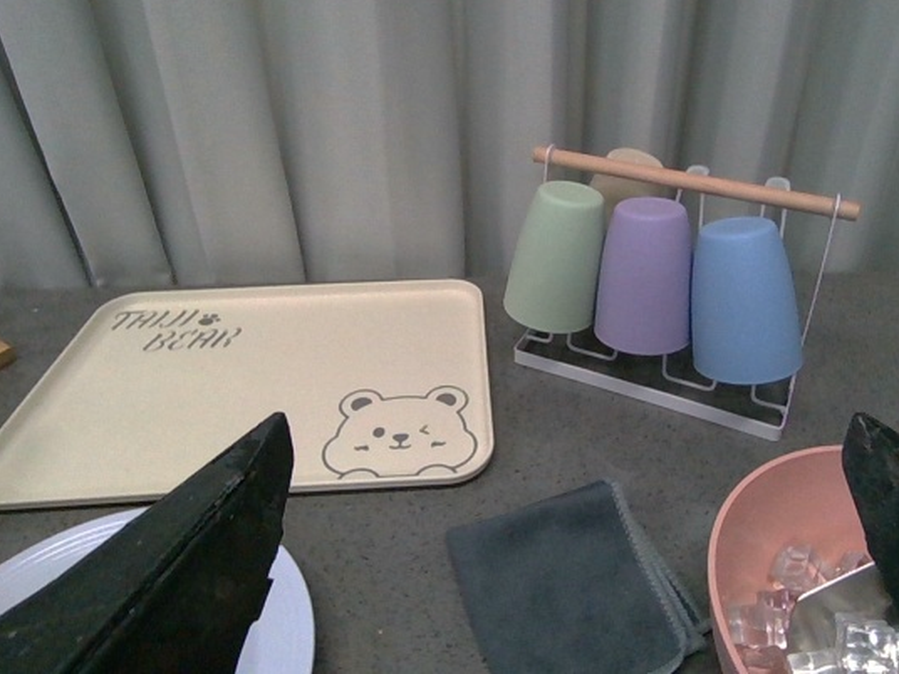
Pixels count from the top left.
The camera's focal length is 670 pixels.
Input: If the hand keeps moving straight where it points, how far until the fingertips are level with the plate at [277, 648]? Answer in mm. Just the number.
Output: 133
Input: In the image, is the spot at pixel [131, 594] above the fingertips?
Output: No
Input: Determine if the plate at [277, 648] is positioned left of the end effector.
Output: Yes
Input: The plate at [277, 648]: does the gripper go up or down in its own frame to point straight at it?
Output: down
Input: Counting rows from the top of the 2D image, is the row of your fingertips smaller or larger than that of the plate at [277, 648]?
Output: Smaller
